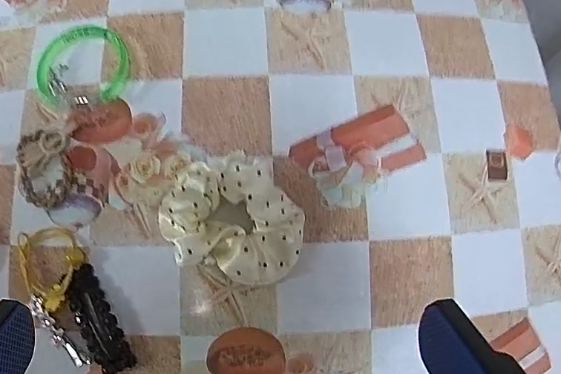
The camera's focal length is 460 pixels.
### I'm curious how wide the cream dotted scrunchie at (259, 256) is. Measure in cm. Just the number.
9.5

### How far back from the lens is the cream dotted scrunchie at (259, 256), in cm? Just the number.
29.0

